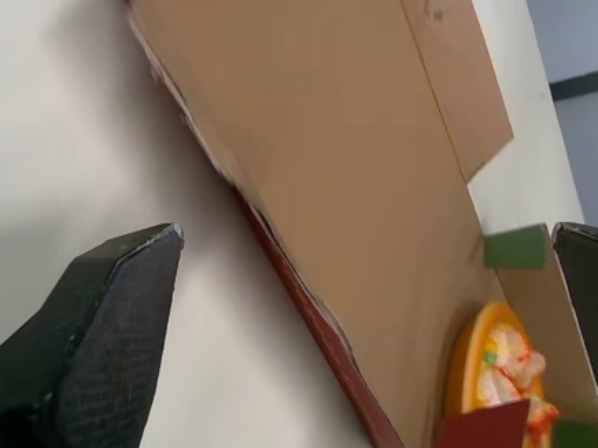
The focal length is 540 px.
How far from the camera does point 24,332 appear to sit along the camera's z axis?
66 mm

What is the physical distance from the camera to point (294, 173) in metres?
0.20

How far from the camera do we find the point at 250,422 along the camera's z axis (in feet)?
0.56

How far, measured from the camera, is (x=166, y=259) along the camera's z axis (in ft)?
0.31

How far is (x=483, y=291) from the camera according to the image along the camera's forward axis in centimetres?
36.3

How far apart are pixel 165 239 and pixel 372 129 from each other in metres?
0.18

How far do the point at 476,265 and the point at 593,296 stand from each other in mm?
282

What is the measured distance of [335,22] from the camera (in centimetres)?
24.1

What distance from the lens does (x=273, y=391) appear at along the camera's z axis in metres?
0.18

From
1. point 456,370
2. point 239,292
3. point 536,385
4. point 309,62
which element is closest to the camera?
point 239,292

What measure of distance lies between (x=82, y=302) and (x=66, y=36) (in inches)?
3.57

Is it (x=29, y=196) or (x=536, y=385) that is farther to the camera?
(x=536, y=385)

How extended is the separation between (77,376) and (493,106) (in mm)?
337

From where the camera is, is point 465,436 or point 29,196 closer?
point 29,196

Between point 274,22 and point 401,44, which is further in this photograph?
point 401,44

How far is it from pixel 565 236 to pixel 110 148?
4.27 inches

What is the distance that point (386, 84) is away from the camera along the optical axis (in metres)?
0.28

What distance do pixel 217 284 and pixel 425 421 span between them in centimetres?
15.6

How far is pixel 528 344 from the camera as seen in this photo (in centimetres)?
33.9

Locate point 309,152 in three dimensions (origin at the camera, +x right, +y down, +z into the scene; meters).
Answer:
(0.004, -0.028, 0.207)

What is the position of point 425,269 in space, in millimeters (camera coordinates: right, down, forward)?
(69, 24, 294)

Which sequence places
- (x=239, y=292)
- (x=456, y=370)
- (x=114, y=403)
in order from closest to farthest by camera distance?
(x=114, y=403)
(x=239, y=292)
(x=456, y=370)

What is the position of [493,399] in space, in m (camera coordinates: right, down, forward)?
(0.106, 0.095, 0.295)
